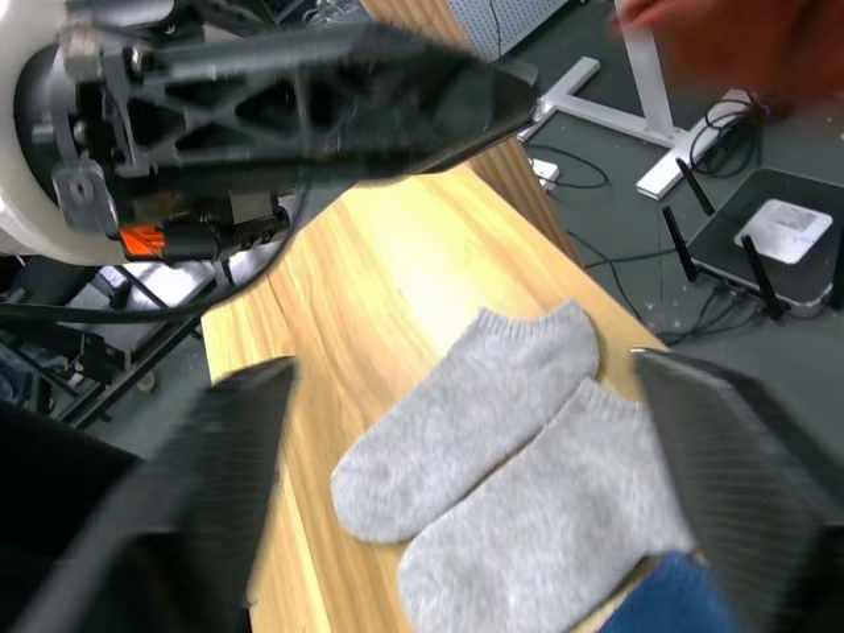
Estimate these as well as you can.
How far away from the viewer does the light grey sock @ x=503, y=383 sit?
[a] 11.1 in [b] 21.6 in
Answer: a
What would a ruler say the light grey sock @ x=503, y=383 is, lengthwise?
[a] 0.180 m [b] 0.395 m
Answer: a
